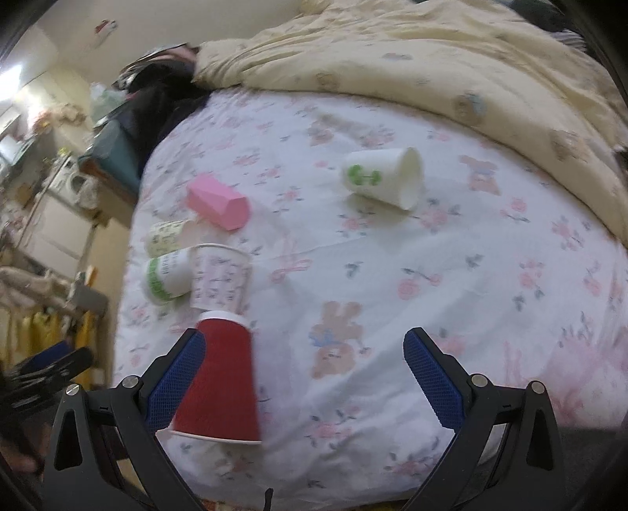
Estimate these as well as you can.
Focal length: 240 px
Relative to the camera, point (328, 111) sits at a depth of 15.1 inches.
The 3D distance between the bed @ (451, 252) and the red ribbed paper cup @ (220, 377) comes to 9.9 inches.
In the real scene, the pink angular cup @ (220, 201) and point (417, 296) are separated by 10.5 inches, point to point.
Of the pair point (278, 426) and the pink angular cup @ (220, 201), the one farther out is the pink angular cup @ (220, 201).
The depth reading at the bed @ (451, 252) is 8.4 inches.
